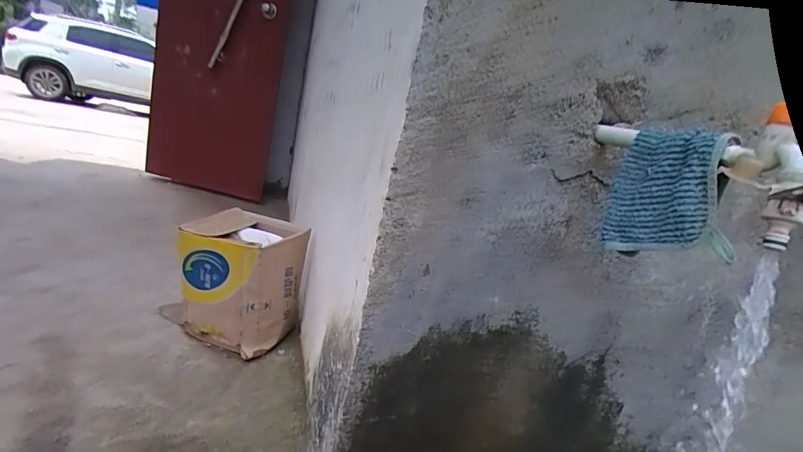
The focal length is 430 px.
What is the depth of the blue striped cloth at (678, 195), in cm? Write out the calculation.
Endpoints: (600, 243), (731, 244)
Real size ≈ 14.8 cm
Size in pixels = √((731 − 600)² + (244 − 243)²) = 131 px
Depth = focal length × real size / size in pixels = 430 × 14.8 / 131 = 48.6 cm
